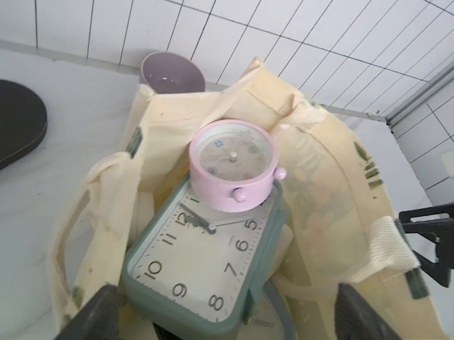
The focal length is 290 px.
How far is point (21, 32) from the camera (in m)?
0.485
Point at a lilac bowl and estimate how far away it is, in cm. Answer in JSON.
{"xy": [172, 74], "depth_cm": 54.1}
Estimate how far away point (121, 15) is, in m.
0.498
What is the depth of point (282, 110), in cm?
27.4
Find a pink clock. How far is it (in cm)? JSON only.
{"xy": [233, 152], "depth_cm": 27.3}
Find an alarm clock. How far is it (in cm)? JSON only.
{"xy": [195, 274], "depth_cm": 23.0}
